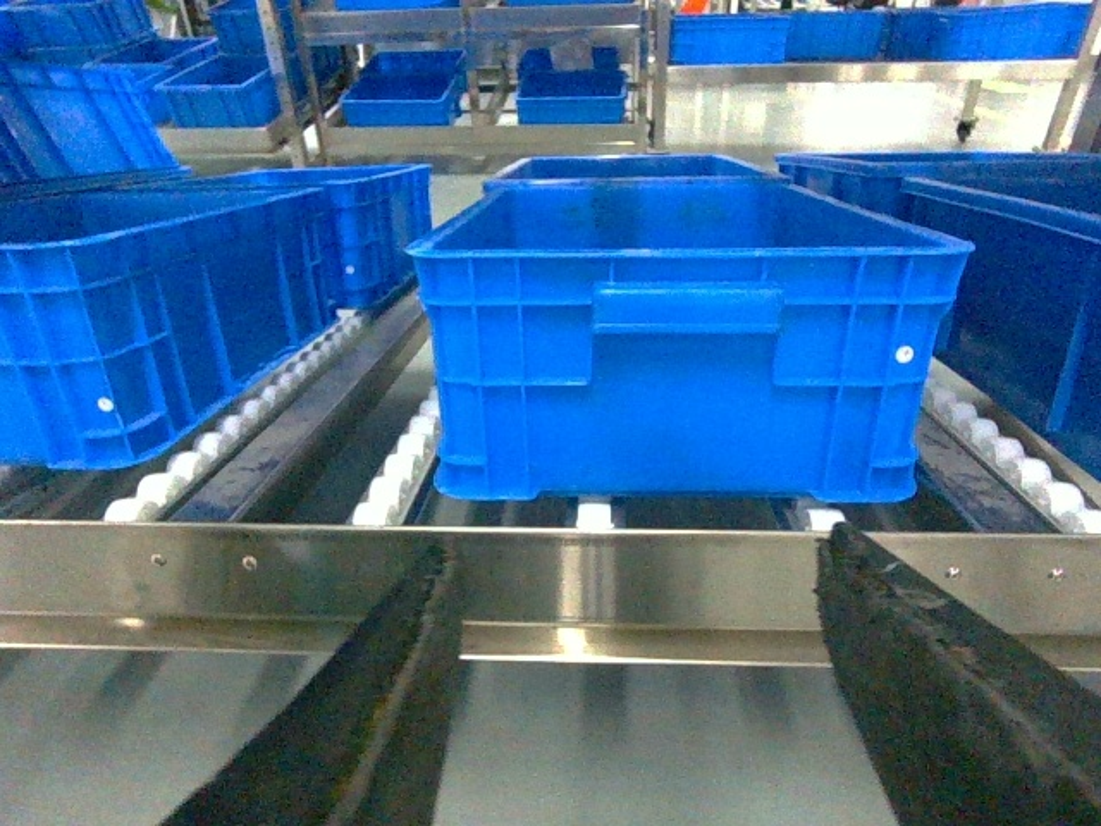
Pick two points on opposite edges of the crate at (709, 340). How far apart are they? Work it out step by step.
True span ≈ 29.3 cm
Endpoints: (433, 339), (932, 341)
Apparent span = √((932 − 433)² + (341 − 339)²) = 499 px
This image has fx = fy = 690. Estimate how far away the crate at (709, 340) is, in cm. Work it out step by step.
Depth = focal length × true span ÷ apparent span = 690 × 29.3 ÷ 499 = 40.5 cm
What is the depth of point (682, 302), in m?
0.38
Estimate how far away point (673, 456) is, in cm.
44.0
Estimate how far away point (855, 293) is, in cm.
38.6
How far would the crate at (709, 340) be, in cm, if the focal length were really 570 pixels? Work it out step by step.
Depth = focal length × true span ÷ apparent span = 570 × 29.3 ÷ 499 = 33.5 cm
